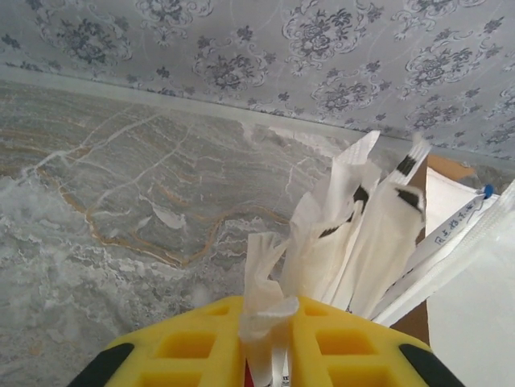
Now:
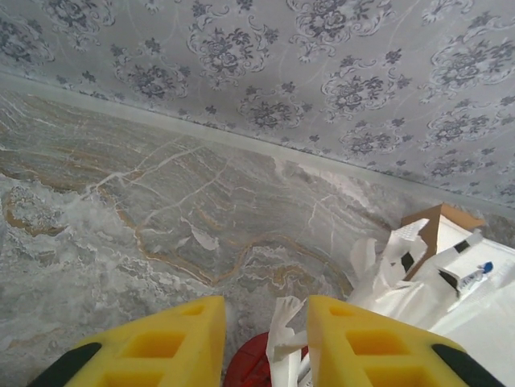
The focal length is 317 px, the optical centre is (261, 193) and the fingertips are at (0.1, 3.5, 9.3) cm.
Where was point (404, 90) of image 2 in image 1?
[376, 24]
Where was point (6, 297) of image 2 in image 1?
out of view
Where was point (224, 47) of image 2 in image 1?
out of view
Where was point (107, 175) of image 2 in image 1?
[46, 155]
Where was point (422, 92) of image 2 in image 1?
[397, 24]
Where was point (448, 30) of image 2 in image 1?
out of view
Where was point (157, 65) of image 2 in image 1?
[87, 18]
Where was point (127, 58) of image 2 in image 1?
[49, 12]
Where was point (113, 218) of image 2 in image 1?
[59, 202]
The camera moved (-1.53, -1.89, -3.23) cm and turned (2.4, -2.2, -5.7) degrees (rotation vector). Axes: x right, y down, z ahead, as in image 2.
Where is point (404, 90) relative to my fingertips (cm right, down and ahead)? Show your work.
In image 1: (376, 24)
Lens distortion: small
Without the rotation = (376, 24) rotated by (-2.4, 2.2, 5.7) degrees = (403, 51)
Shift in y = 51 - 90 = -39 px
Pixels from centre = 51 - 193 = -142 px
Depth = (focal length * move down - pixels from centre * move ahead) / shift = (317 * (-1.89) - (-142) * (-3.23)) / (-39) = (-599.13 - 458.66) / (-39) = -1057.79 / (-39) = 27.1 cm
Right of the camera = (x - centre x) * depth / focal length = (404 - 261) * 27.1 / 317 = 12.2 cm
Down from the camera = (y - centre y) * depth / focal length = (90 - 193) * 27.1 / 317 = -8.8 cm
From the fingertips = (right, down, depth) - fingertips = (12.2, -8.8, 27.1) - (0.1, 3.5, 9.3) = (12.1, -12.3, 17.8) cm
If I closed now, would that point be between the fingertips? no
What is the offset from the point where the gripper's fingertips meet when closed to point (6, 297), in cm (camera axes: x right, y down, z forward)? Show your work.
In image 1: out of view, so can't triangulate
Estimated depth ~ 23.3 cm
Right of the camera ~ -19.0 cm
Down from the camera ~ 7.7 cm
From the fingertips = (right, down, depth) - fingertips = (-19.0, 7.7, 23.3) - (0.1, 3.5, 9.3) = (-19.1, 4.2, 14.0) cm
If I closed now, would that point be between the fingertips? no
